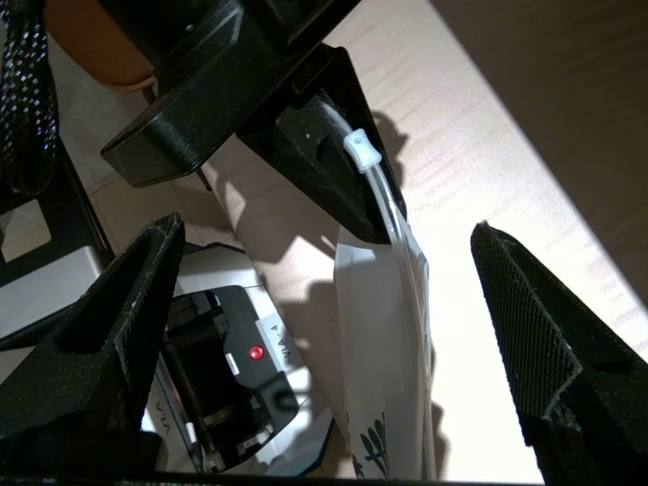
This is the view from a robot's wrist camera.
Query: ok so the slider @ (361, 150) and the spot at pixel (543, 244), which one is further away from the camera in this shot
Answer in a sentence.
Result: That would be the spot at pixel (543, 244).
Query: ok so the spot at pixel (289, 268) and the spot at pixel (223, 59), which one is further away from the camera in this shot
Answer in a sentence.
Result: That would be the spot at pixel (289, 268).
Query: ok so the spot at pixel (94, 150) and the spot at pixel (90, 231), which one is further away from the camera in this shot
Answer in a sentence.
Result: That would be the spot at pixel (94, 150).
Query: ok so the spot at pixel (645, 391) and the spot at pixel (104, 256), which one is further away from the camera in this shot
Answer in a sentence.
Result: That would be the spot at pixel (104, 256).
